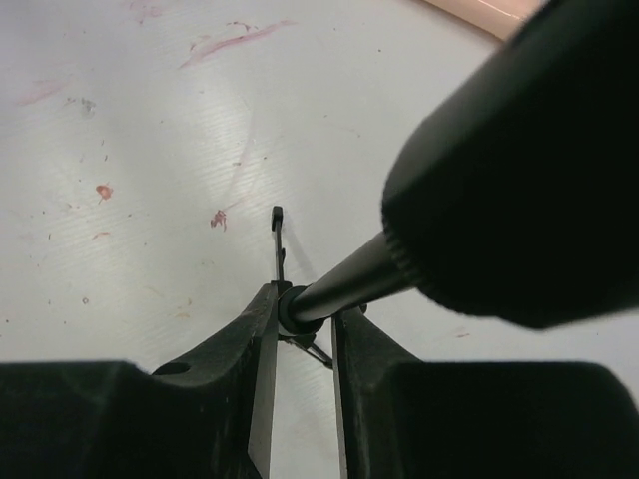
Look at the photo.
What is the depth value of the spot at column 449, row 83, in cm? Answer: 37.1 centimeters
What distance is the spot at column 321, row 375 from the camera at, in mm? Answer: 315 millimeters
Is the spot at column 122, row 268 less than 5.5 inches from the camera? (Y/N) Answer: N
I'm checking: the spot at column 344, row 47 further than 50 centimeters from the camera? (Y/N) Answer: N
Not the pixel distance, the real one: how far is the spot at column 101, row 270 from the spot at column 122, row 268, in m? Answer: 0.015 meters
